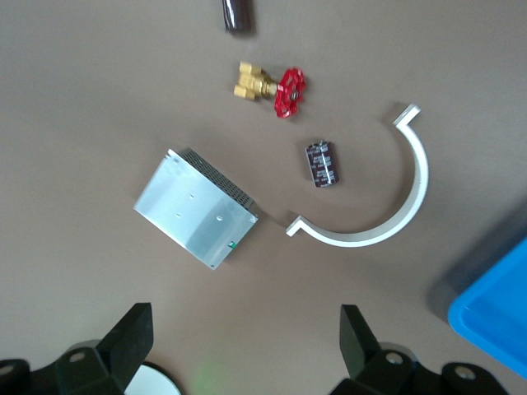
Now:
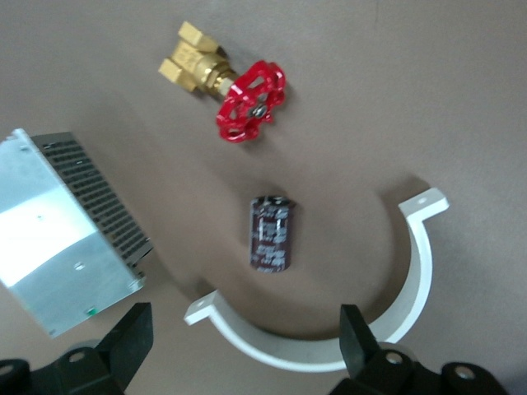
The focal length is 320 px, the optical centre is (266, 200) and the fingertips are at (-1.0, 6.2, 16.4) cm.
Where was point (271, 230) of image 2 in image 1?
[321, 160]
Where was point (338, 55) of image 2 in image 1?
[327, 50]
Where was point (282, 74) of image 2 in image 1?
[301, 71]
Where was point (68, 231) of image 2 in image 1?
[209, 199]
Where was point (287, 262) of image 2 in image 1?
[336, 177]
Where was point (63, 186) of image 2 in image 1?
[201, 174]
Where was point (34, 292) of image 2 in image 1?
[198, 243]
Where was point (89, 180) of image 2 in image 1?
[209, 169]
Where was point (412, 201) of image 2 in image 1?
[399, 116]
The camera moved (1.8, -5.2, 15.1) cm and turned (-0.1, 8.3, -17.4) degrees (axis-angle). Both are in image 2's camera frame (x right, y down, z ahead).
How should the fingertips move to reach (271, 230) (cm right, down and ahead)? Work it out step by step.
Match in image 1: (321, 160)
Lens distortion: small
With the camera's turn undone = (321, 160) rotated by (0.1, -8.3, 17.4) degrees = (284, 171)
Parallax in y = 171 - 230 = -59 px
Pixels from centre = 171 - 200 = -29 px
Depth = (focal length * move down - pixels from centre * move ahead) / parallax = (320 * (-5.2) - (-29) * 15.1) / (-59) = (-1664 - (-437.9)) / (-59) = -1226.1 / (-59) = 20.8 cm
Right of the camera = (x - centre x) * depth / focal length = (271 - 266) * 20.8 / 320 = 0.3 cm
Down from the camera = (y - centre y) * depth / focal length = (230 - 200) * 20.8 / 320 = 1.9 cm
From the fingertips = (right, down, depth) - fingertips = (0.3, 1.9, 20.8) - (-1.0, 6.2, 16.4) = (1.3, -4.3, 4.4) cm
If I closed now, would that point be between the fingertips? no
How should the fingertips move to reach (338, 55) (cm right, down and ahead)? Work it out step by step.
Match in image 1: (327, 50)
Lens distortion: small, but the parallax is too slight for a reliable depth
Depth ~ 19.7 cm
Right of the camera = (x - centre x) * depth / focal length = (338 - 266) * 19.7 / 320 = 4.4 cm
Down from the camera = (y - centre y) * depth / focal length = (55 - 200) * 19.7 / 320 = -8.9 cm
From the fingertips = (right, down, depth) - fingertips = (4.4, -8.9, 19.7) - (-1.0, 6.2, 16.4) = (5.4, -15.1, 3.3) cm
If I closed now, would that point be between the fingertips? no
